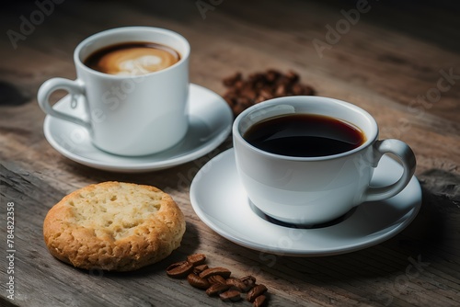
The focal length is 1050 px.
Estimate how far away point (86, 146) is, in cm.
72.6
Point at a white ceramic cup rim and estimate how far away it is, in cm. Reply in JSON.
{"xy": [313, 99], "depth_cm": 65.1}
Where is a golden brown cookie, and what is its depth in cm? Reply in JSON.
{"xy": [113, 226], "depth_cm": 60.8}
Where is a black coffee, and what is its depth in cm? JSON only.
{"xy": [304, 135], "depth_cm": 63.7}
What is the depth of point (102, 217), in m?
0.615
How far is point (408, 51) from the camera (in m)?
0.891
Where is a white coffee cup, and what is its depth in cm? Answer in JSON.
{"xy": [316, 175], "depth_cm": 59.6}
